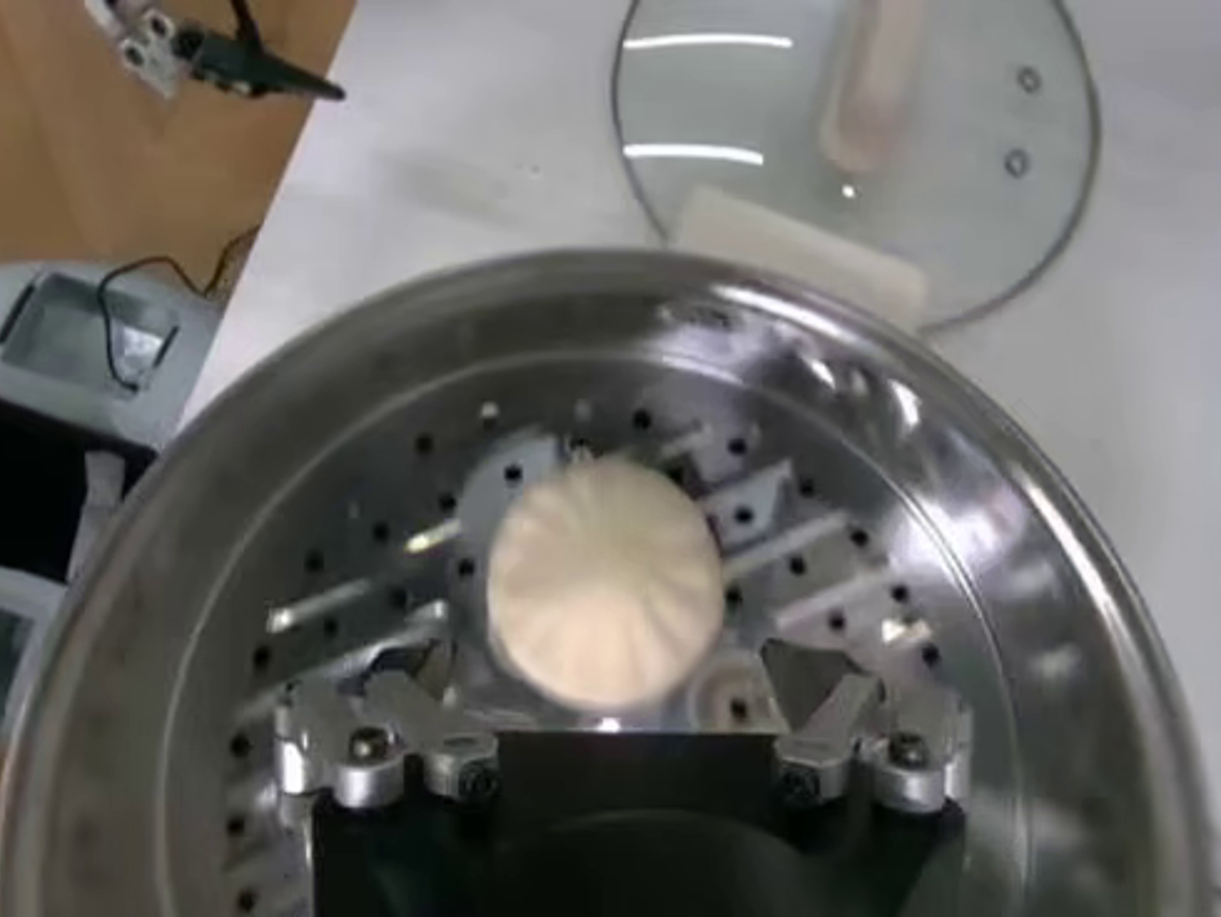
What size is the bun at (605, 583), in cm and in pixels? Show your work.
Actual span ~ 7.6 cm
Opposite edges: (559, 700), (652, 469)
Span in pixels = sqrt((652 - 559)**2 + (700 - 469)**2) = 249 px
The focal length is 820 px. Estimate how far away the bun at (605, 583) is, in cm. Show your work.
Distance from the camera = focal length * actual span / span in pixels = 820 * 7.6 / 249 = 25.0 cm
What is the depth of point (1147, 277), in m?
0.466
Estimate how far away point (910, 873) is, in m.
0.123
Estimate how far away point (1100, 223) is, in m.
0.470
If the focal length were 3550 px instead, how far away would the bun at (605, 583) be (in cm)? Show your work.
Distance from the camera = focal length * actual span / span in pixels = 3550 * 7.6 / 249 = 108.4 cm
